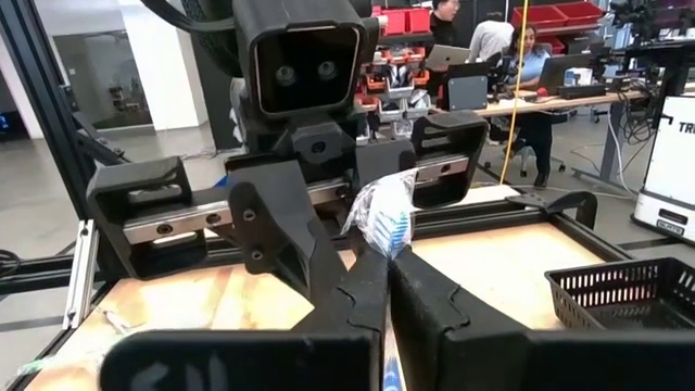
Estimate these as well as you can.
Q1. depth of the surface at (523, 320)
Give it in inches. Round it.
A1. 16 in

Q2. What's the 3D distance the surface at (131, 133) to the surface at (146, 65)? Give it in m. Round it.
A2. 1.04 m

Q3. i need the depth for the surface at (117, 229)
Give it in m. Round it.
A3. 0.14 m

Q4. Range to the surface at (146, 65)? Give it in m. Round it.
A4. 4.74 m

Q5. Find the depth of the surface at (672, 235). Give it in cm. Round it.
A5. 198 cm

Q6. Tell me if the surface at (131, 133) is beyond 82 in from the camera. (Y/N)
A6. Y

